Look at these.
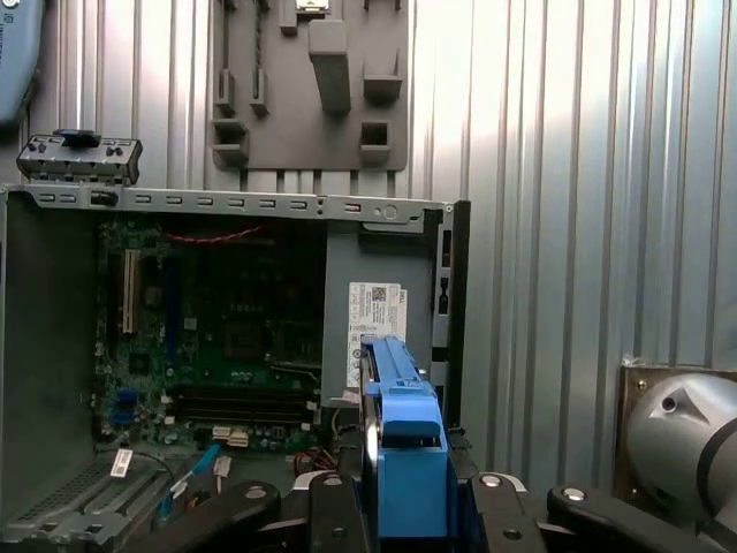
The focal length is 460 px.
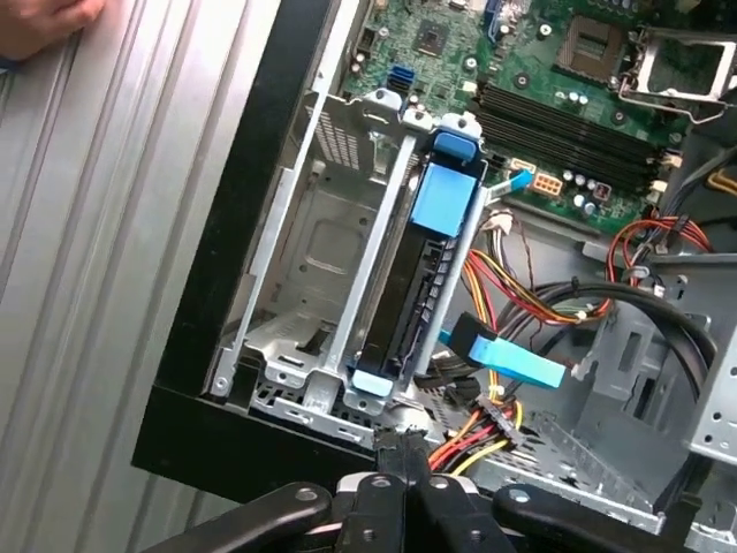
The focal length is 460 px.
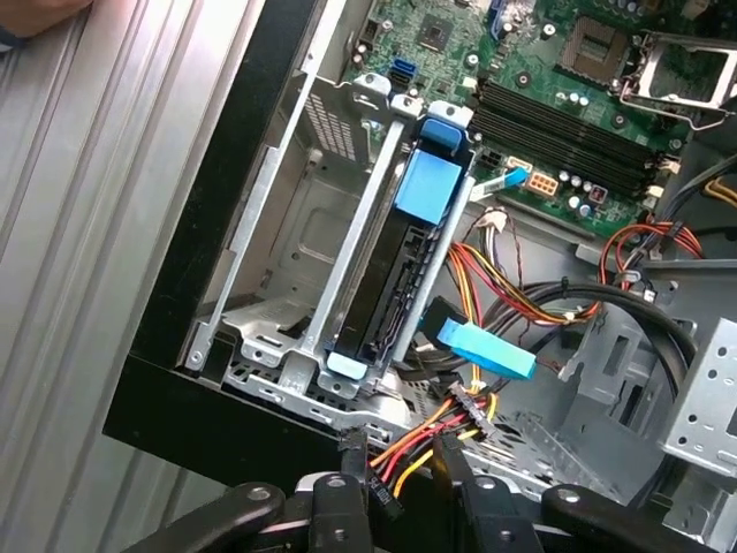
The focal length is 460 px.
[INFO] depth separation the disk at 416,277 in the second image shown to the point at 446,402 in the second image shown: 0.086 meters
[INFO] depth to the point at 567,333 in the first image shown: 0.494 meters
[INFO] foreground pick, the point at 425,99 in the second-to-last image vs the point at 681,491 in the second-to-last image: The point at 681,491 in the second-to-last image
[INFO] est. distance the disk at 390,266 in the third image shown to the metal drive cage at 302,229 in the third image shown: 0.164 meters
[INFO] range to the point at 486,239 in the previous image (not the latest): 0.339 meters
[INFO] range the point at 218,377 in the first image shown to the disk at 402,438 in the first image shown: 0.381 meters
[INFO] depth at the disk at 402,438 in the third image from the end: 0.137 meters
